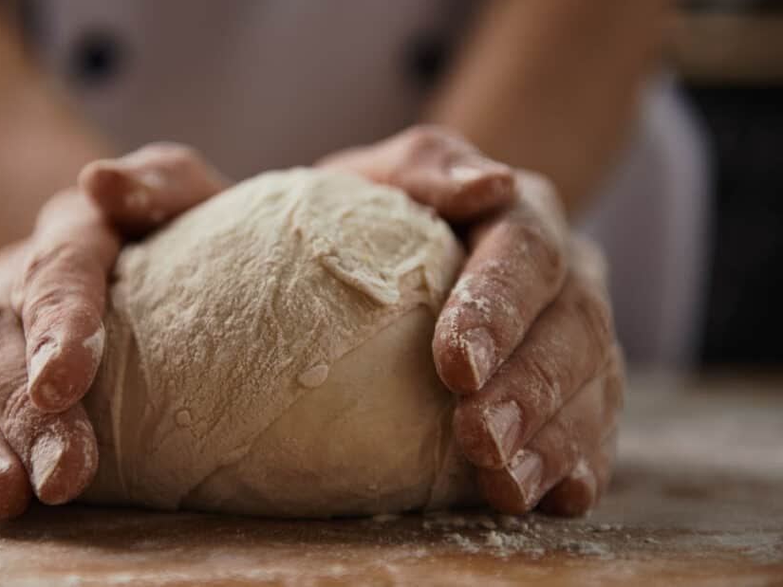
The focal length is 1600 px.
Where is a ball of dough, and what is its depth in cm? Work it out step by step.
Location: (282, 355)
Opposite edges: (83, 498), (459, 259)
Span in pixels = sqrt((459 - 83)**2 + (498 - 259)**2) = 446 px
Real span ~ 19.0 cm
Depth = focal length * real span / span in pixels = 1600 * 19.0 / 446 = 68.2 cm
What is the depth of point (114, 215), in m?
0.740
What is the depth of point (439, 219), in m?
0.741
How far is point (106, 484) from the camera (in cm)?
68.8
